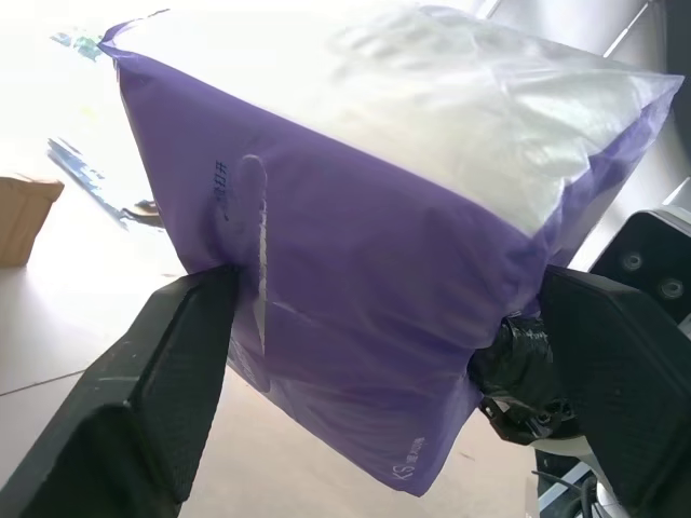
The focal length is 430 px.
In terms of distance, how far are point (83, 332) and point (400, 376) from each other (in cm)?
31.9

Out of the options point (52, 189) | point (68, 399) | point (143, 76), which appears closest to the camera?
point (68, 399)

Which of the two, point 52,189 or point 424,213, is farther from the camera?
point 52,189

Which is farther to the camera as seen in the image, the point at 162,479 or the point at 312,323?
the point at 312,323

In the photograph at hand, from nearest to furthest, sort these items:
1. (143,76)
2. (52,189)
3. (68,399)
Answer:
(68,399) → (143,76) → (52,189)

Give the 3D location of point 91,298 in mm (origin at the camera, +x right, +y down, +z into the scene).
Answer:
(-218, 33, 360)

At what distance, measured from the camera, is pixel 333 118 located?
0.07m

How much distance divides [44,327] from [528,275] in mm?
347

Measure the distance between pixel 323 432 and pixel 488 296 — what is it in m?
0.07

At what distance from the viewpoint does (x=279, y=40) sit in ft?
0.31

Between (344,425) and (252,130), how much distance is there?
0.245 ft

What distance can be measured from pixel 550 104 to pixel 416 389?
6.6 centimetres

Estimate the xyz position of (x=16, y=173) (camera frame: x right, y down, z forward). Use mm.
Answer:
(-247, -66, 315)

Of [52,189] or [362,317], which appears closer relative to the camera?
[362,317]

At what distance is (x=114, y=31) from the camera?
0.314 ft

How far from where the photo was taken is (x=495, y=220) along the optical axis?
62 mm

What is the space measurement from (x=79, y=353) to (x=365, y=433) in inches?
11.07

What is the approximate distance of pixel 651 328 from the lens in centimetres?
6.7

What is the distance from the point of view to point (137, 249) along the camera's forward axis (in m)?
0.46

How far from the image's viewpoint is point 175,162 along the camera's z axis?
3.47 inches

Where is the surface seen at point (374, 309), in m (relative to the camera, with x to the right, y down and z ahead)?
(0.005, 0.009, 0.078)

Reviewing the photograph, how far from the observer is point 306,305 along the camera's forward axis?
0.09 meters

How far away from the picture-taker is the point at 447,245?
0.07 meters
